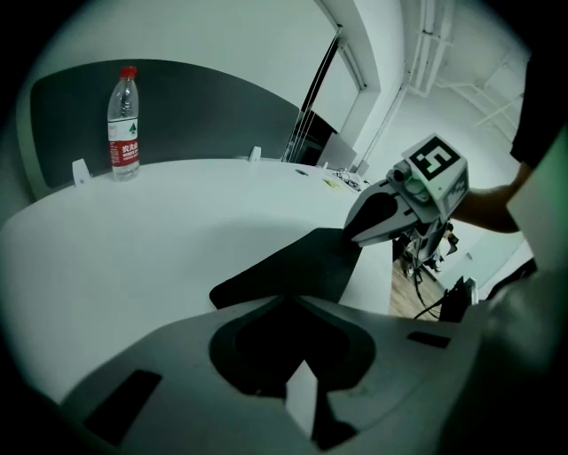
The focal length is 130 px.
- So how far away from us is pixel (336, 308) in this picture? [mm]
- 81 mm from the camera.
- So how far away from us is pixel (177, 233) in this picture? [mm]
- 154 mm from the camera.
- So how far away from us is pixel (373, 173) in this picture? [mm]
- 2039 mm from the camera.
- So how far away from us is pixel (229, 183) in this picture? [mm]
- 296 mm from the camera.
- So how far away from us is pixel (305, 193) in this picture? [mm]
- 411 mm from the camera.
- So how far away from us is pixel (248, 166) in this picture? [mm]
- 417 mm from the camera.
